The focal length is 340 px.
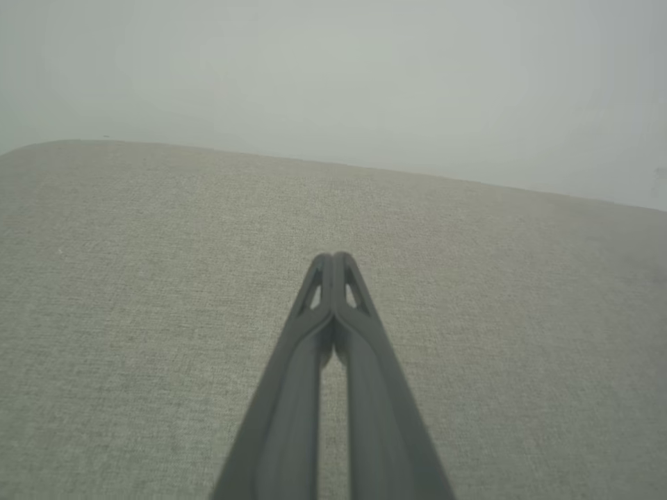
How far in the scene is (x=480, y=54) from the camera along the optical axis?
548mm

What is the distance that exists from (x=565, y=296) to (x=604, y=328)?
36 millimetres

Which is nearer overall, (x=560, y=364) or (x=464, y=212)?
(x=560, y=364)

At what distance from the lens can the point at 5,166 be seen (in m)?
0.374

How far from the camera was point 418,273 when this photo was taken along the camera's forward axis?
0.287 m

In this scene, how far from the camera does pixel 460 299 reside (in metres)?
0.269

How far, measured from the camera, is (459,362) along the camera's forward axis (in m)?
0.224

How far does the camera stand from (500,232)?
36.1 centimetres

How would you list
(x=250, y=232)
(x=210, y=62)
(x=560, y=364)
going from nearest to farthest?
(x=560, y=364)
(x=250, y=232)
(x=210, y=62)

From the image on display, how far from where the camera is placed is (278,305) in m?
0.241

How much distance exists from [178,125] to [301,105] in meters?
0.229

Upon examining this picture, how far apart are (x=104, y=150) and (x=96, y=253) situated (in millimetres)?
236

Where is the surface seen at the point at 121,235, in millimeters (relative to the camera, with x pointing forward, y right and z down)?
(282, -171, -12)

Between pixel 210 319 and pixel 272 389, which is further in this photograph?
pixel 210 319

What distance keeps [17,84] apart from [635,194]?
4.013 ft

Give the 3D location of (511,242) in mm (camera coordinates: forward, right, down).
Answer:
(347, 183, -8)

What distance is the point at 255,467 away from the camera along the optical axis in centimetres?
5.2

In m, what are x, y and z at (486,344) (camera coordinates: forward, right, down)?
(0.238, 0.107, 0.066)

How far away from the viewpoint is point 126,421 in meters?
0.174

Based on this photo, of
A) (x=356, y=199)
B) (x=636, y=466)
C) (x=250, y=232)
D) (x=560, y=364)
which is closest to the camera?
(x=636, y=466)

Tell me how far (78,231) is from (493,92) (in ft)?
2.081

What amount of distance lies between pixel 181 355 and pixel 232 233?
4.83 inches

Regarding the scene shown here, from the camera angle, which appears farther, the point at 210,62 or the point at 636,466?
the point at 210,62
